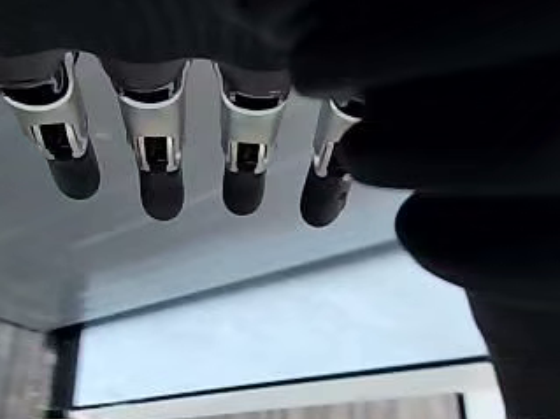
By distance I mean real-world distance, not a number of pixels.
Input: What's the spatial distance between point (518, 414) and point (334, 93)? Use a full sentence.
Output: distance from point (518, 414) to point (334, 93) is roughly 7.0 cm
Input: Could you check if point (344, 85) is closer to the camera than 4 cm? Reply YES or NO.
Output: NO
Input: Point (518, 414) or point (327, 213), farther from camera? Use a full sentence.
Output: Comparing point (327, 213) and point (518, 414), the more distant object is point (327, 213).
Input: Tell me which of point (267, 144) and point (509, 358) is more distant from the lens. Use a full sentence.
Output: Of point (267, 144) and point (509, 358), the one sitting further away is point (267, 144).
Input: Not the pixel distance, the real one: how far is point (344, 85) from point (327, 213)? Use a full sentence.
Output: A string stretched from point (344, 85) to point (327, 213) would measure 12.9 cm.
